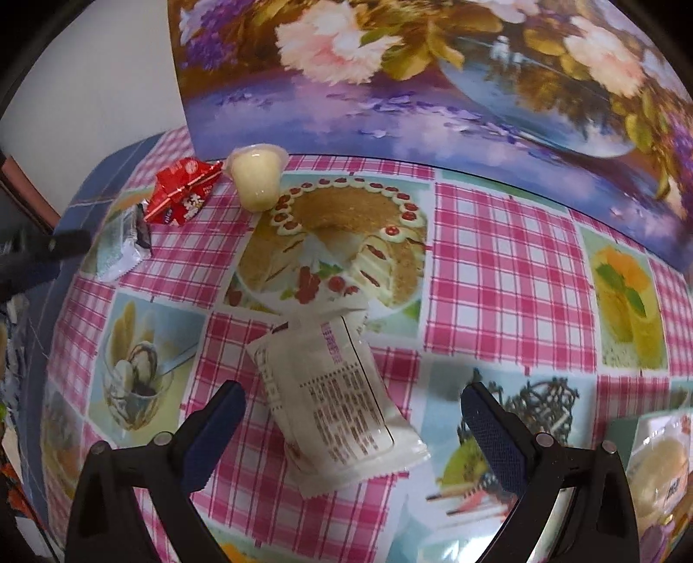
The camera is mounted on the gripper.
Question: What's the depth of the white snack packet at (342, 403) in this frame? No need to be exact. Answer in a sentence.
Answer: Along the camera's viewing axis, the white snack packet at (342, 403) is 11 centimeters out.

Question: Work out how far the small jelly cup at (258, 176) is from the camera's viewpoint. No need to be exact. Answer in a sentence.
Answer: The small jelly cup at (258, 176) appears at a camera distance of 15 centimeters.

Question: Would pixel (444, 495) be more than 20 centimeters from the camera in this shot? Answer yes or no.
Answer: no

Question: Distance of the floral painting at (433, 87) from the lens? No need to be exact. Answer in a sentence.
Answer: The depth of the floral painting at (433, 87) is 13 centimeters.

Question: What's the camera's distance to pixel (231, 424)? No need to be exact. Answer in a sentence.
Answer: Measured from the camera, pixel (231, 424) is 9 centimeters away.

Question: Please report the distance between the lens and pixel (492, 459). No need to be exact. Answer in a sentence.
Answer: The distance from the camera to pixel (492, 459) is 7 centimeters.

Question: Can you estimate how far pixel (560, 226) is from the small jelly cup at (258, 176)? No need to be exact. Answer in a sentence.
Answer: Going straight from the small jelly cup at (258, 176) to pixel (560, 226) covers 22 centimeters.

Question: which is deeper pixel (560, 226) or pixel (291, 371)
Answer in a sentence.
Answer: Depth comparison of pixel (560, 226) and pixel (291, 371): the farther is pixel (560, 226).

